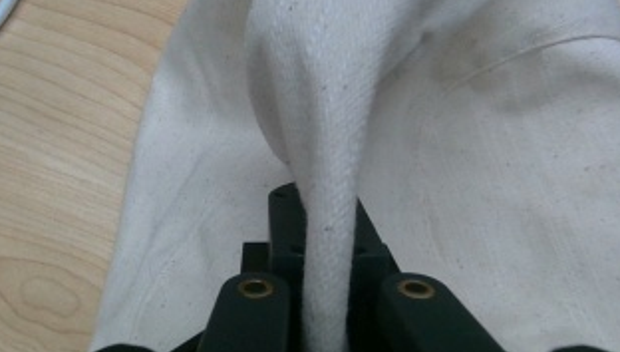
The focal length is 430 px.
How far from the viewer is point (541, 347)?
0.133 meters

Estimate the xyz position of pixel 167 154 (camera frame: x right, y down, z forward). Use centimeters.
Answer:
(-5.7, -0.9, 16.8)

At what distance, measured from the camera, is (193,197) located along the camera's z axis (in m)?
0.163

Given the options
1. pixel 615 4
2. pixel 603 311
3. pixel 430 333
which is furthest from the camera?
pixel 615 4

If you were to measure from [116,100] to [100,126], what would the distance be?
0.045 ft

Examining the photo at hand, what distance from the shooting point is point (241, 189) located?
0.536ft

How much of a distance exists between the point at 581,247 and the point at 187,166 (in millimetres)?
139

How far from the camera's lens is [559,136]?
15.6cm

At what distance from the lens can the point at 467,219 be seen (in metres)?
0.158

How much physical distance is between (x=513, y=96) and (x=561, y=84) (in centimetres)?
1.4

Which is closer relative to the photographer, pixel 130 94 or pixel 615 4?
pixel 615 4

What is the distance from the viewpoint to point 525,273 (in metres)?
0.148

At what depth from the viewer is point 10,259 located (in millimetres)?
158

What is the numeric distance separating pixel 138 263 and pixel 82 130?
2.62 inches

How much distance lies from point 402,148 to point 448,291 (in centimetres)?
10.0

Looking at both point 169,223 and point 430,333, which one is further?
point 169,223

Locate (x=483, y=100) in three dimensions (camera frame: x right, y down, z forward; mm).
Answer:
(63, -27, 164)

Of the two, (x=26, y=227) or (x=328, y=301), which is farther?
(x=26, y=227)

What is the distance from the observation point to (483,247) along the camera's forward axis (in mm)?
154

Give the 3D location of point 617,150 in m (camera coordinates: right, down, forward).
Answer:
(0.099, -0.008, 0.148)

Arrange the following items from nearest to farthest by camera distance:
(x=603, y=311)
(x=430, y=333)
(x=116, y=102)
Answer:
1. (x=430, y=333)
2. (x=603, y=311)
3. (x=116, y=102)

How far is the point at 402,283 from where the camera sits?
7.4 centimetres

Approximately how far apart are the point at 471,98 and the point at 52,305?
0.174m
